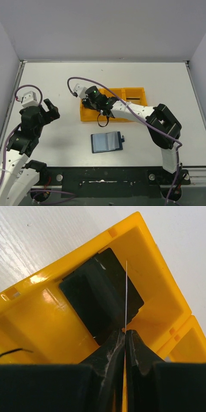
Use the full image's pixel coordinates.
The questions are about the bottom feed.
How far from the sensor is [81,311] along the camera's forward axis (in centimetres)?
21.2

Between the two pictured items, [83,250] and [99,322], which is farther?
[99,322]

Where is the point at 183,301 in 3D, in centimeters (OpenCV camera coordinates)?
(8.3, -0.8, 18.3)

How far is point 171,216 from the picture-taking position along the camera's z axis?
0.269m

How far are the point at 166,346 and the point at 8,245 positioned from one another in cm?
18.5

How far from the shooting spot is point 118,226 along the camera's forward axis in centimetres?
15.1

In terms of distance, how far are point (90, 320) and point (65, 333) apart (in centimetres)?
3.2

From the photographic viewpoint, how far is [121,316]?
218mm

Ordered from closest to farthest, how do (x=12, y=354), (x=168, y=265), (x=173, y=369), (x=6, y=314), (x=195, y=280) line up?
(x=173, y=369), (x=12, y=354), (x=6, y=314), (x=168, y=265), (x=195, y=280)

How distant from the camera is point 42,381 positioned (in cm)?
3.3

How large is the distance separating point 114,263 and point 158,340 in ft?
0.323

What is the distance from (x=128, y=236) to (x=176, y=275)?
143 millimetres

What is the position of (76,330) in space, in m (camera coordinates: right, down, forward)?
(-0.030, 0.025, 0.222)

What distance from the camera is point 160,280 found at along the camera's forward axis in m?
0.180

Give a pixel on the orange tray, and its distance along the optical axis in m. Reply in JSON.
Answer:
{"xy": [46, 317], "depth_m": 0.210}

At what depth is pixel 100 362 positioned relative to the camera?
0.253 feet

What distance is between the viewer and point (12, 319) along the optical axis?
0.198m

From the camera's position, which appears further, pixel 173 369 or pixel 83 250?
pixel 83 250
